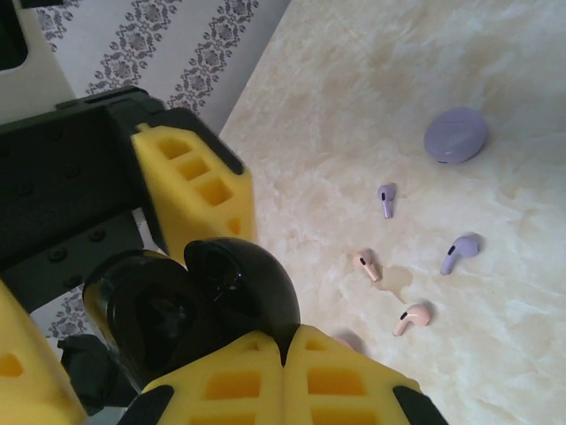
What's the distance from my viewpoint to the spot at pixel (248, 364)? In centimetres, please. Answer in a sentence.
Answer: From where the picture was taken, the spot at pixel (248, 364) is about 7.2 cm away.
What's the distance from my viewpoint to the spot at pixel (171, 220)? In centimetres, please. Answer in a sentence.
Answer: From where the picture was taken, the spot at pixel (171, 220) is about 12.4 cm away.
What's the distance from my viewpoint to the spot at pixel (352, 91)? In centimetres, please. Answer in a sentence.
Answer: From where the picture was taken, the spot at pixel (352, 91) is about 43.5 cm away.
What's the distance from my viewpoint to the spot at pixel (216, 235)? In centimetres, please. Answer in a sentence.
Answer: From where the picture was taken, the spot at pixel (216, 235) is about 10.5 cm away.
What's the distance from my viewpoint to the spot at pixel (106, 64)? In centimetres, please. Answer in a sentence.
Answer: From where the picture was taken, the spot at pixel (106, 64) is about 63.7 cm away.
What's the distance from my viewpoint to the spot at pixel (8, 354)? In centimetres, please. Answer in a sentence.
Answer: From where the picture was taken, the spot at pixel (8, 354) is about 7.7 cm away.
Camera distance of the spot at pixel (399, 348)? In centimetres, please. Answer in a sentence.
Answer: The distance from the camera to the spot at pixel (399, 348) is 26.7 cm.
